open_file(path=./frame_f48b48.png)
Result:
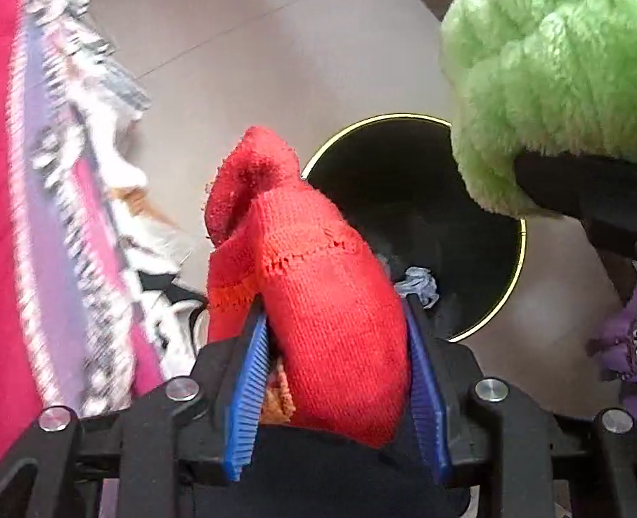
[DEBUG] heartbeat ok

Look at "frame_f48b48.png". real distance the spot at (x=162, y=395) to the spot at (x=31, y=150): 22.4 centimeters
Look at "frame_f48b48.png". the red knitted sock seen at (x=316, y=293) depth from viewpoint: 10.2 centimeters
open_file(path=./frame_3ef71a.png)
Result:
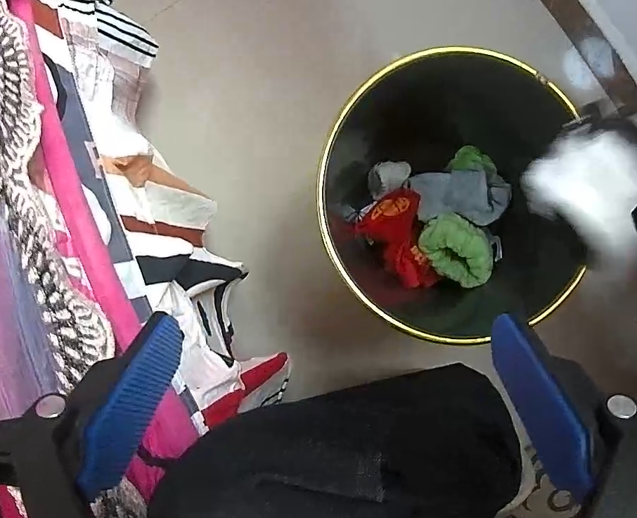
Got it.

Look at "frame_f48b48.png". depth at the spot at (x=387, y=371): 10.2 centimeters
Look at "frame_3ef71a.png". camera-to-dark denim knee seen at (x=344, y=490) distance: 17.1 centimeters
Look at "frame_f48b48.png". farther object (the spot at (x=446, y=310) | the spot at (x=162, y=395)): The spot at (x=446, y=310)
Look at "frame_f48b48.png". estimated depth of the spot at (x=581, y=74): 6.6 centimeters
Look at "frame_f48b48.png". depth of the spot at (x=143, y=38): 72.4 centimeters
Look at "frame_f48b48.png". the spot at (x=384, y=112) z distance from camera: 69.0 centimeters
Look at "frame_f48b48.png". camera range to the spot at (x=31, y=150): 22.1 centimeters
